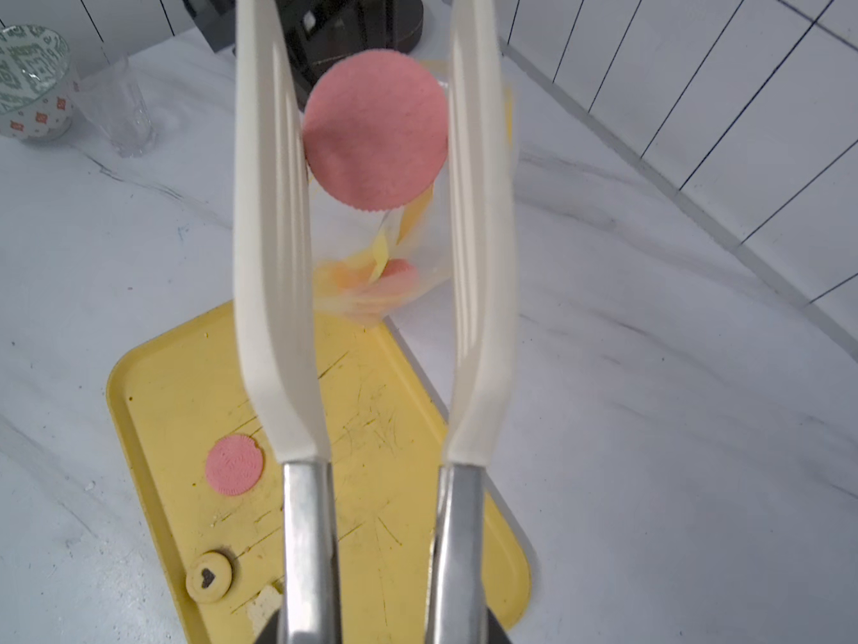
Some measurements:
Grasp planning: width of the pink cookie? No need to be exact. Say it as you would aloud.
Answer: Four centimetres
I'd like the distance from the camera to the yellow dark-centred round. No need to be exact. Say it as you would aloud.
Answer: Twenty-nine centimetres
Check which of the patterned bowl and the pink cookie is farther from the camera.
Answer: The patterned bowl
